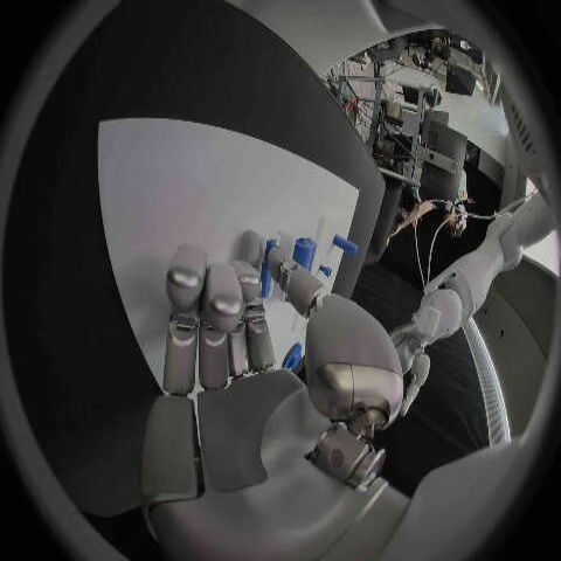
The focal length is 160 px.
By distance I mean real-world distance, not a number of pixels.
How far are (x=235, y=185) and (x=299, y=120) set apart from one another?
8.1cm

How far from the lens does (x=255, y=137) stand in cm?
9.5

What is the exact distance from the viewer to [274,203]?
0.130 metres

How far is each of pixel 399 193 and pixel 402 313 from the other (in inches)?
52.10

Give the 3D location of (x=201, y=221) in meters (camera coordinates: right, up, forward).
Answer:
(-0.048, 0.030, 0.092)

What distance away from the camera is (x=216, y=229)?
10.3cm

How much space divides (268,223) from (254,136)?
0.197ft

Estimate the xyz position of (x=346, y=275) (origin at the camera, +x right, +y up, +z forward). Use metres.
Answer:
(0.222, 0.011, 0.467)

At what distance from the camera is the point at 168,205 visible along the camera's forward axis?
2.89 inches

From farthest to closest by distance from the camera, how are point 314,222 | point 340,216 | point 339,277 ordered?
point 339,277
point 340,216
point 314,222

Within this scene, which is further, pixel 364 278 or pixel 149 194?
pixel 364 278

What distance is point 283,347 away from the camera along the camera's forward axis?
28.0cm

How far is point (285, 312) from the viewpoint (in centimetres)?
22.7

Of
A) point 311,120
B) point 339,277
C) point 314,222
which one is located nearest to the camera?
point 311,120

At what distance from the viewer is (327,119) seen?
13.7cm

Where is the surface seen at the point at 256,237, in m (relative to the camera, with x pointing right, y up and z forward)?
(-0.017, 0.029, 0.132)

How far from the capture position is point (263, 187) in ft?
0.380

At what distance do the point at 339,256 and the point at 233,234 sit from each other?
27.1 centimetres

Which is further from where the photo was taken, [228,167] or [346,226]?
[346,226]

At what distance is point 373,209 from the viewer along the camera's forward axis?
1.479 feet

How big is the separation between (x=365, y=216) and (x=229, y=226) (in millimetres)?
427

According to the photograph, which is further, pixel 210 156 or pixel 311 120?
pixel 311 120
